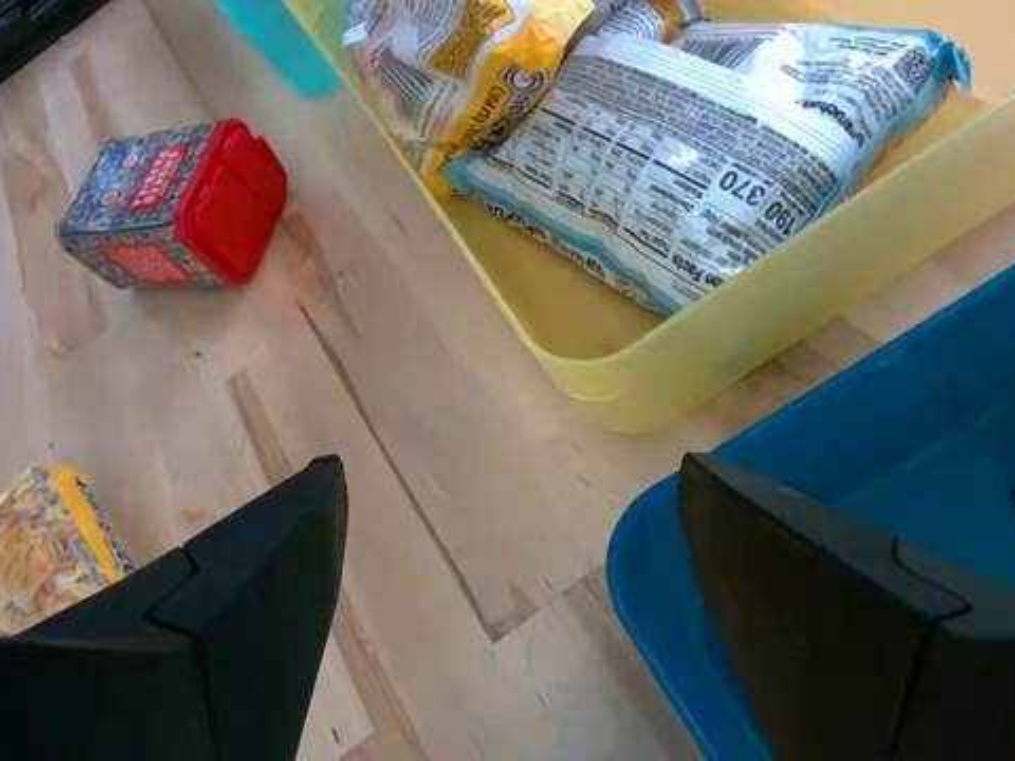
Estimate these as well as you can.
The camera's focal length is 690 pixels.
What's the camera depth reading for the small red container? Roughly 11.2 inches.
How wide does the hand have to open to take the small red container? Roughly 3.8 inches.
